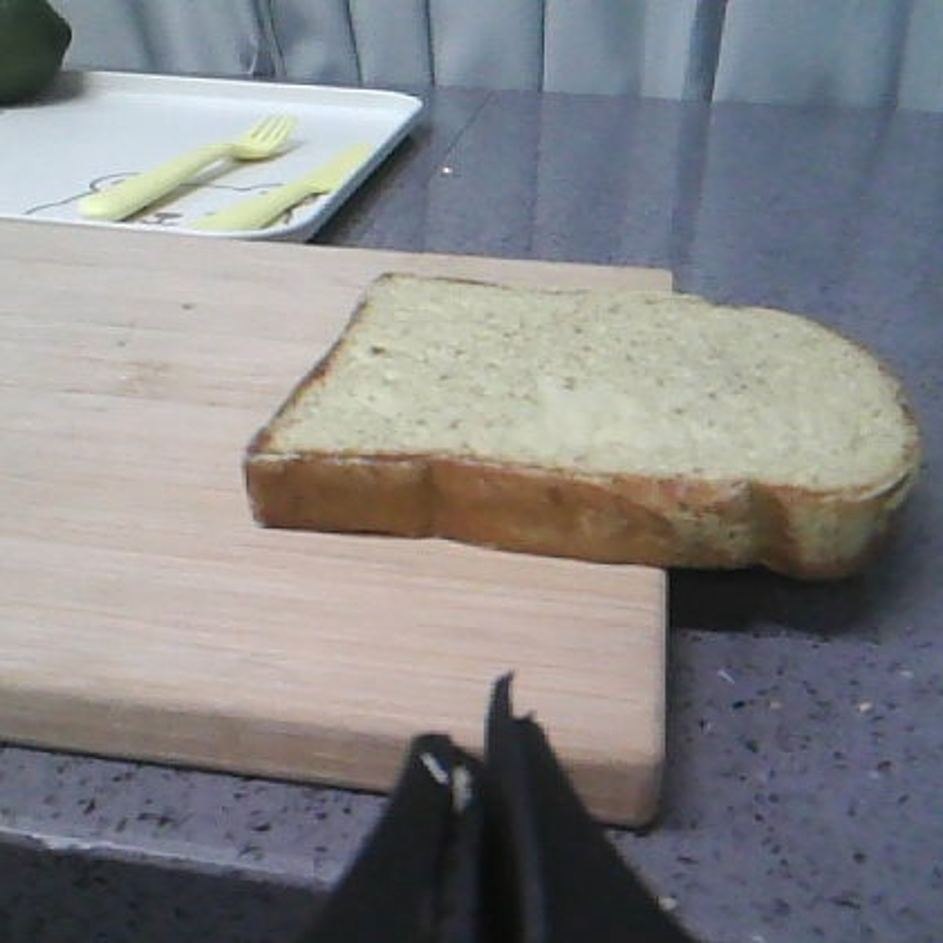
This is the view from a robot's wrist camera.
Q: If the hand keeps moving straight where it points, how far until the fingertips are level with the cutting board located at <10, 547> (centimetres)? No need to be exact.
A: 12
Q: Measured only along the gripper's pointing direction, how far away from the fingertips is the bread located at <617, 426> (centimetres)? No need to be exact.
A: 14
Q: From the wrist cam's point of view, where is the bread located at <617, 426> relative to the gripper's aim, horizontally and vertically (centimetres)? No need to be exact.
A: 3 right; 0 up
